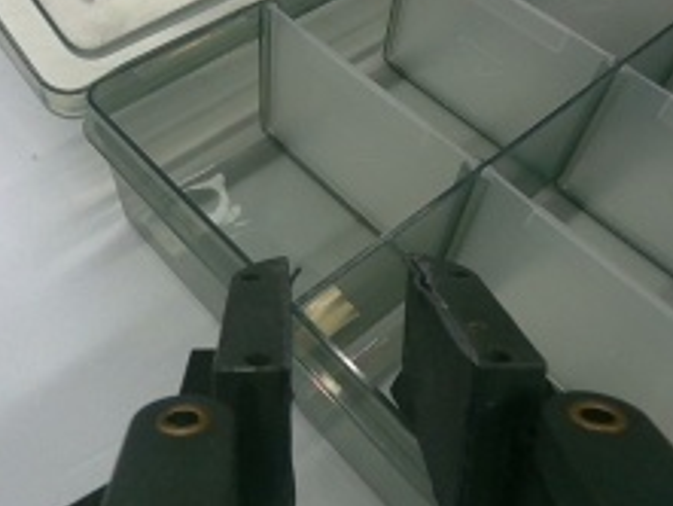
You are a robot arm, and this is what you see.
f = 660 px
measured depth of the box at (595,178): 17.1 cm
foreground pick, point (482,144) vs point (644,132): point (644,132)
spatial distance the box at (595,178) to point (482,144): 3.3 cm
viewer distance to point (169,419): 6.5 cm
camera distance difference point (662,291) vs point (436,361): 8.4 cm
